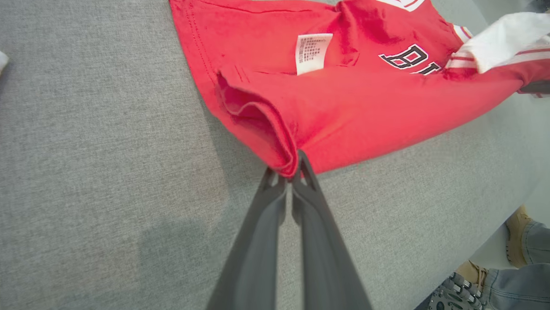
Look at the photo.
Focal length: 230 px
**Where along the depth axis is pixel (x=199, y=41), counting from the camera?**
Approx. 0.191 metres

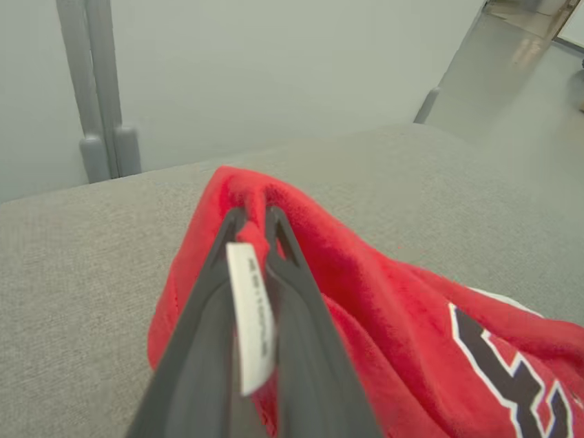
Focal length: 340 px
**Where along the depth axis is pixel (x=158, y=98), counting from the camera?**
Approx. 0.597 metres

